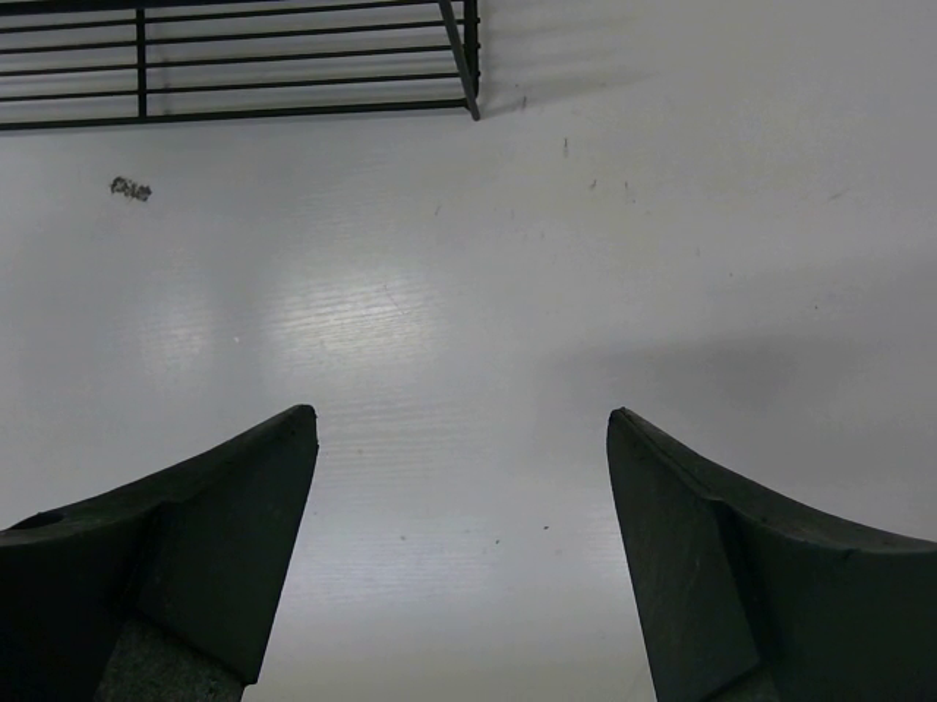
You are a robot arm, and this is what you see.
TCP advance needed to reach the rack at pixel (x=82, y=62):
299 millimetres
the rack side-to-side offset relative to the gripper:
258 millimetres left
